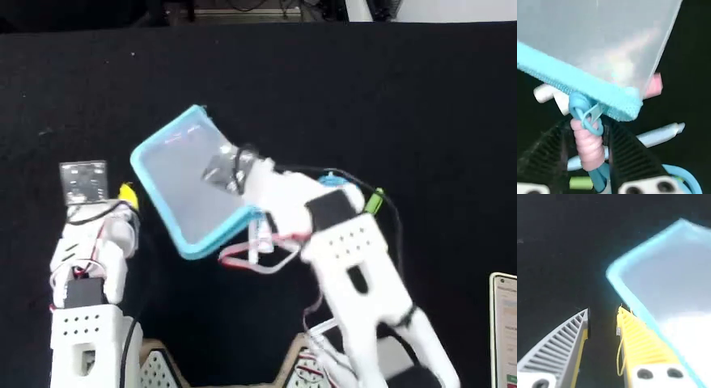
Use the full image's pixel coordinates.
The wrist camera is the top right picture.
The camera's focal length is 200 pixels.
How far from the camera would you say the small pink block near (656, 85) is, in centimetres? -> That's 21.9cm.
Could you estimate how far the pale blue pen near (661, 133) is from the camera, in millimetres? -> Estimated at 235mm.
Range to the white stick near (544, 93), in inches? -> I'd say 7.4in.
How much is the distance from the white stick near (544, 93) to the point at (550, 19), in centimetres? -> Just about 6.9cm.
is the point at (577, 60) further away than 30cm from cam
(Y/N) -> N.
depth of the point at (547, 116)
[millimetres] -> It's about 201mm away.
